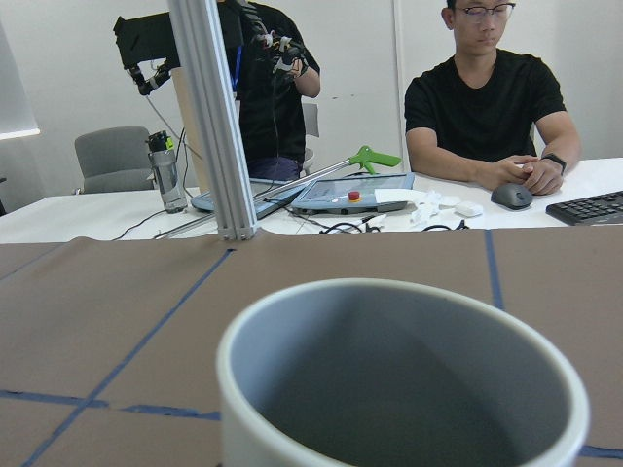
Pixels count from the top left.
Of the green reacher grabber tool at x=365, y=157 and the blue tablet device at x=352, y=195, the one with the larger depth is the green reacher grabber tool.
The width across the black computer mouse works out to 0.081 metres.
